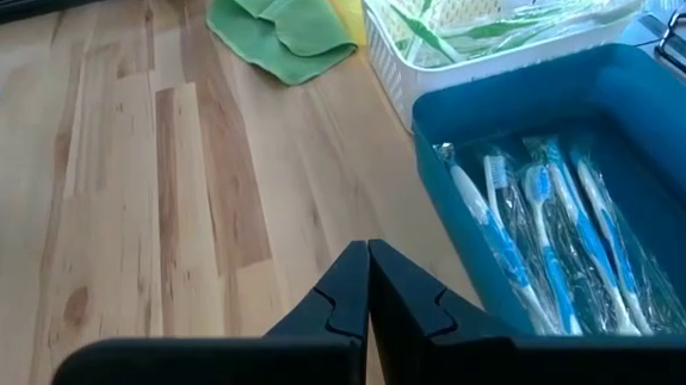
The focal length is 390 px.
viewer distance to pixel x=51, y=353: 27.1 cm
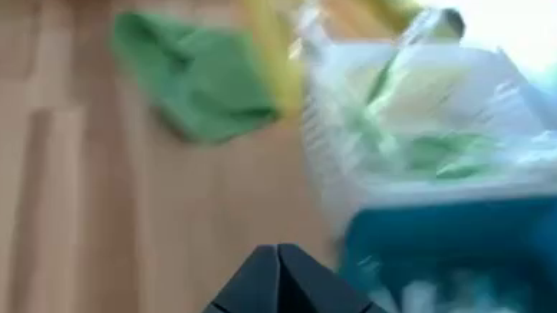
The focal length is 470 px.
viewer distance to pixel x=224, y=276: 32.6 cm
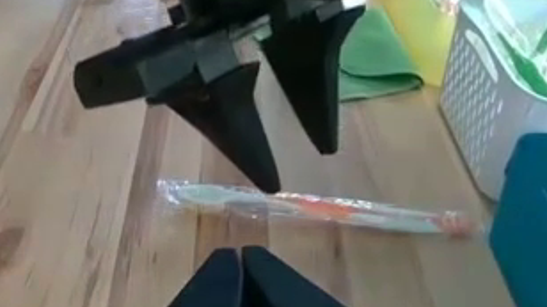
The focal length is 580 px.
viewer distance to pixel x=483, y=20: 42.3 cm
